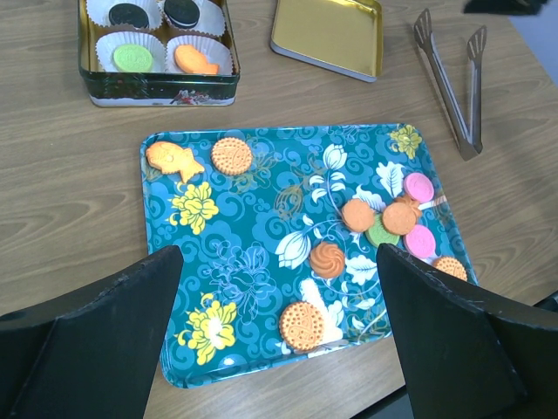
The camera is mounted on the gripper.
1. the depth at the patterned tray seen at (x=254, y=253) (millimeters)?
About 377 millimeters.
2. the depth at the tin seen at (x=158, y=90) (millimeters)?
About 388 millimeters.
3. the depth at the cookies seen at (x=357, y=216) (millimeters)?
About 411 millimeters.
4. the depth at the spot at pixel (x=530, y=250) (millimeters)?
About 497 millimeters.
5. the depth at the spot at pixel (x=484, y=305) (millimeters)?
About 78 millimeters.
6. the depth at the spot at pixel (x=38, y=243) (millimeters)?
About 328 millimeters.
